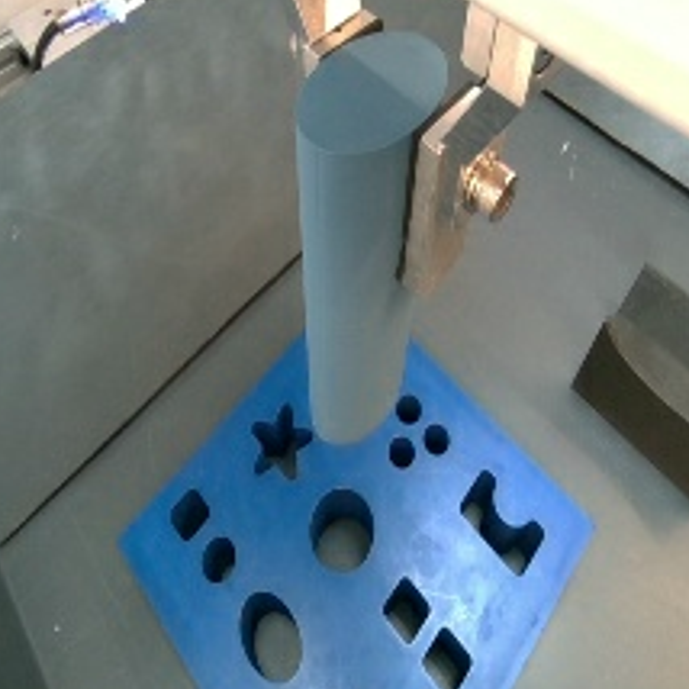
Query: Taking depth into account, what's the distance between the peg at <362, 262> and point <561, 123>?
Result: 532 mm
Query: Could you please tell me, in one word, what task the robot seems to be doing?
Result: Insertion
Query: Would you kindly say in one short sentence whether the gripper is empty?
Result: No, the gripper is holding a grey cylindrical object.
Query: What's the camera depth reading for the peg at <362, 262>?
Result: 132 mm
Query: What's the camera's distance to point <664, 436>?
Result: 377 mm
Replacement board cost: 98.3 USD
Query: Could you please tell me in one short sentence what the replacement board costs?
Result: The replacement board costs 98.3 USD.
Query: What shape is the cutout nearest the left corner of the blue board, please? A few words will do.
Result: A rounded square
